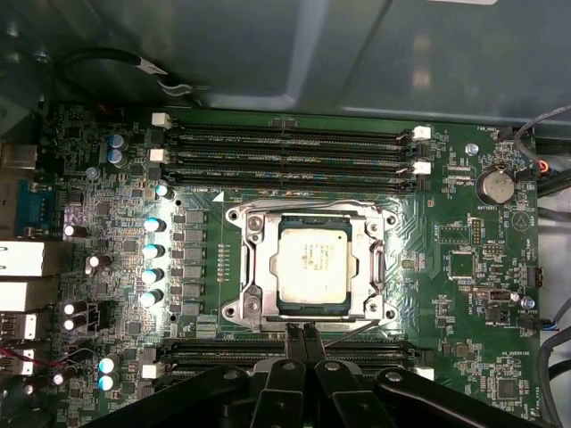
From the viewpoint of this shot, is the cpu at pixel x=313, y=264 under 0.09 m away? No.
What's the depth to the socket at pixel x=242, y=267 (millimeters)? 206 mm.
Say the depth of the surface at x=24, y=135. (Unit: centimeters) 19.0 cm.
